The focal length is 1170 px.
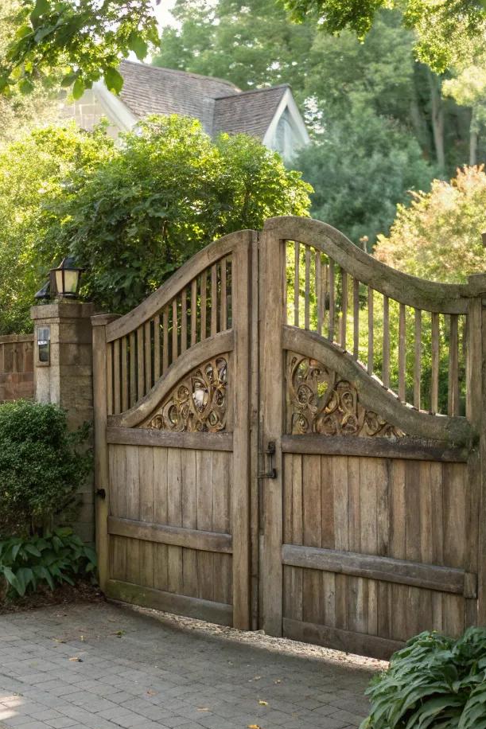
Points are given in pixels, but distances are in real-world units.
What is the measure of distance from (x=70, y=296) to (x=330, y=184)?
20.2m

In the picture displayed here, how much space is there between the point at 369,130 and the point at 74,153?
20483mm

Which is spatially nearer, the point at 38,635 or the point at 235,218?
the point at 38,635

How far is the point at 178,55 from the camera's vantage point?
4135 cm

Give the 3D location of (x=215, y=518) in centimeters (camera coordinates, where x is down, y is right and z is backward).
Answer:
(103, -18, -780)

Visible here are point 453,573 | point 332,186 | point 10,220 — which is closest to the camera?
point 453,573

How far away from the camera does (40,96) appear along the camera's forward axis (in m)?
20.9

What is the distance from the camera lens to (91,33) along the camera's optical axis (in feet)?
25.8

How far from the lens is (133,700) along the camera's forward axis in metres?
6.08

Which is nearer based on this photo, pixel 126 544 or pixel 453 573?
pixel 453 573

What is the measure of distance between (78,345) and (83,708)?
3.71 meters

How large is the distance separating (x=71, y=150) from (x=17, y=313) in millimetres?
2144

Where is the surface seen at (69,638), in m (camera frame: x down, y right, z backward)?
(1.77, -1.12, -7.56)

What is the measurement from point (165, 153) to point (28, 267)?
2057 millimetres

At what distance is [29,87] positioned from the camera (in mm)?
7153

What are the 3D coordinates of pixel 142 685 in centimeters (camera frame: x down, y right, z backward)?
(176, -55, -640)

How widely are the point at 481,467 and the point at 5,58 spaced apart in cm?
412

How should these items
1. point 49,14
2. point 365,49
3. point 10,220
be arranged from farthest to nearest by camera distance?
point 365,49 → point 10,220 → point 49,14

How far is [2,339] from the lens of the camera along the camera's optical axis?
33.0 feet

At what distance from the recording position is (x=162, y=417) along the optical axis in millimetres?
8322

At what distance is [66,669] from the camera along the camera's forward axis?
6.74 meters

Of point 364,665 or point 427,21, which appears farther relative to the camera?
point 427,21

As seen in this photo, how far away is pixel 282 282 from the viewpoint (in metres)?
7.32
